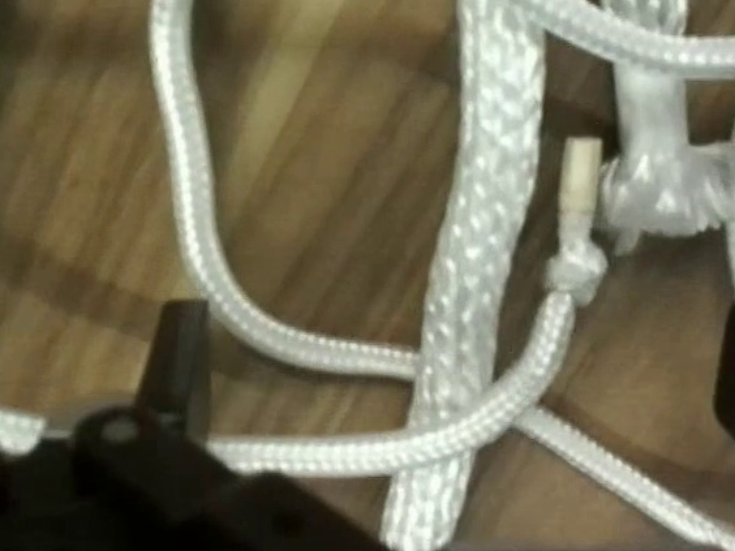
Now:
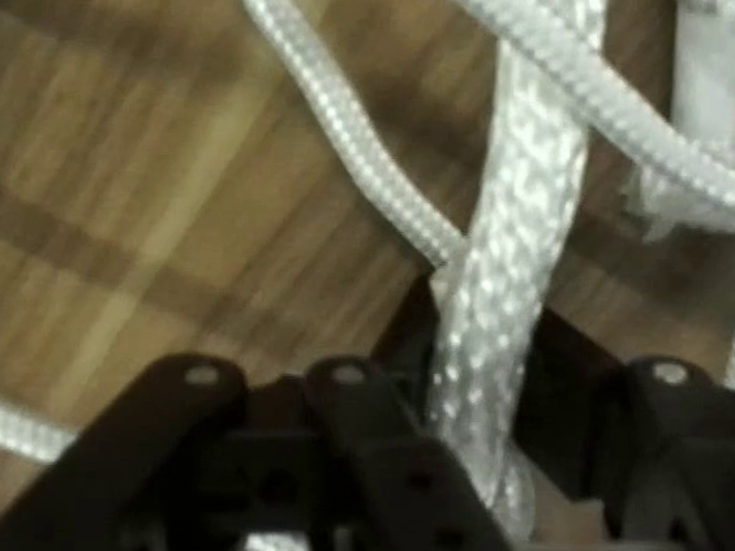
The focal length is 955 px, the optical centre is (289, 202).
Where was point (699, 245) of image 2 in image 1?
[667, 248]
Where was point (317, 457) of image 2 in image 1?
on the gripper
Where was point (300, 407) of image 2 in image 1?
on the gripper
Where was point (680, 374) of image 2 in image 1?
on the gripper
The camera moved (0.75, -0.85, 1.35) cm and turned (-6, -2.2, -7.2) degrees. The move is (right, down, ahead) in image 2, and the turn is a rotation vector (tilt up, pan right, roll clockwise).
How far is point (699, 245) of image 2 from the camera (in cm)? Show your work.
In image 1: (667, 248)
Lens distortion: small
Without the rotation = (667, 248) rotated by (6, 2.2, 7.2) degrees = (707, 198)
Parallax in y = 198 - 245 = -47 px
Pixels from centre = 198 - 202 = -4 px
Depth = (focal length * move down - pixels from centre * move ahead) / parallax = (955 * (-0.85) - (-4) * 1.35) / (-47) = (-811.75 - (-5.4)) / (-47) = -806.35 / (-47) = 17.2 cm
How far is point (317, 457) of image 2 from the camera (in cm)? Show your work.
In image 1: it moves with the camera, so can't triangulate
Depth by eye ≈ 11.6 cm
